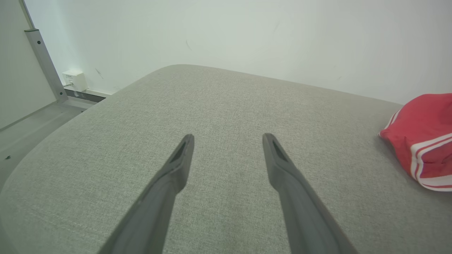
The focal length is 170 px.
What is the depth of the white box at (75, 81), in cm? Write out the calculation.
True size ≈ 9.8 cm
Opposite edges: (72, 70), (78, 91)
Size in pixels = sqrt((78 - 72)^2 + (91 - 70)^2) = 22 px
Depth = focal length * true size / size in pixels = 170 * 9.8 / 22 = 75.7 cm
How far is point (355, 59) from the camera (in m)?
0.571
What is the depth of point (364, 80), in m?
0.601
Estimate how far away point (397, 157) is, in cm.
25.0
